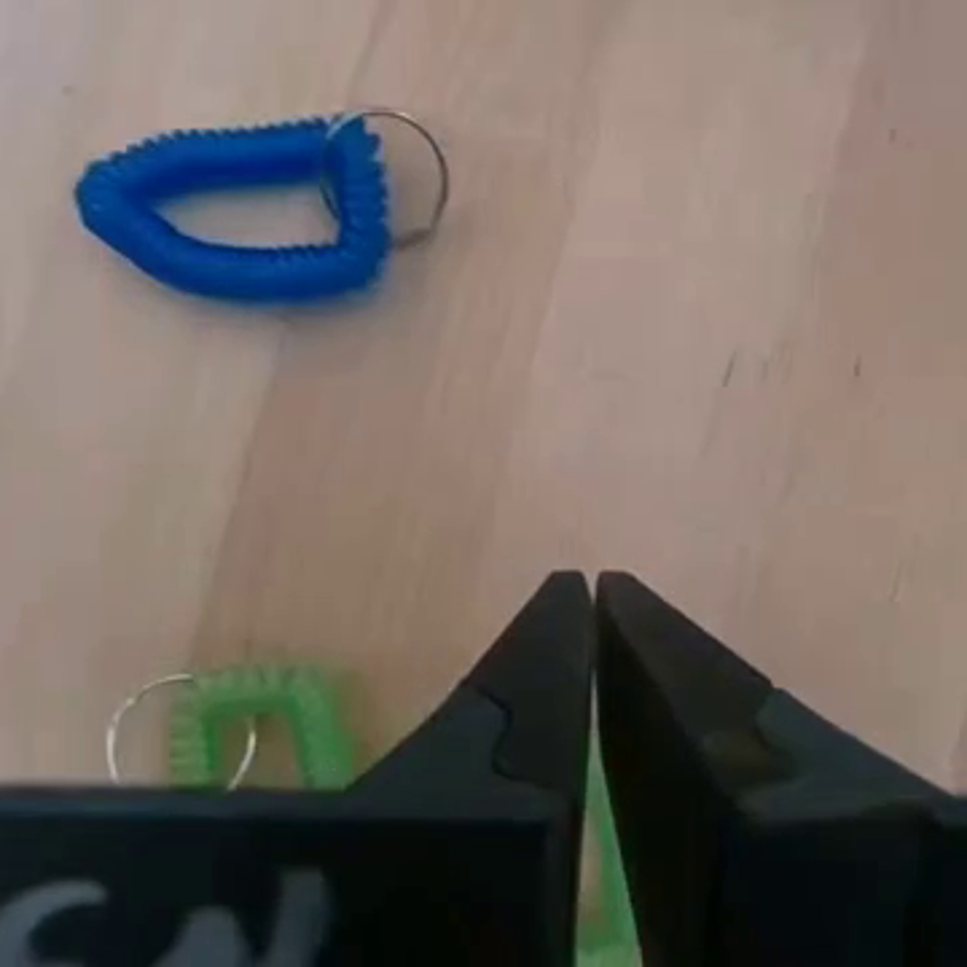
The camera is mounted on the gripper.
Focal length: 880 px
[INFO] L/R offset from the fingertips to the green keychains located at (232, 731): 0.061 meters left.
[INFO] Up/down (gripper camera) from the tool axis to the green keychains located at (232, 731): Down.
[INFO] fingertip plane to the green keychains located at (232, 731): 0.035 meters.
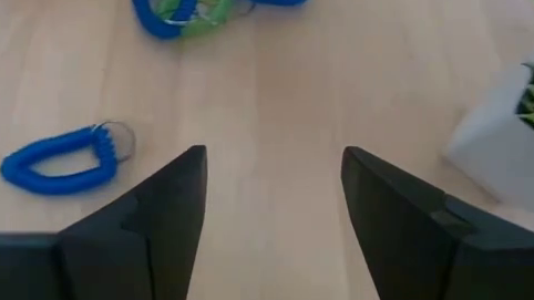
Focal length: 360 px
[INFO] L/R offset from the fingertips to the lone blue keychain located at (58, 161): 0.108 meters left.
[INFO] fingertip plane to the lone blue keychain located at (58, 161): 0.075 meters.
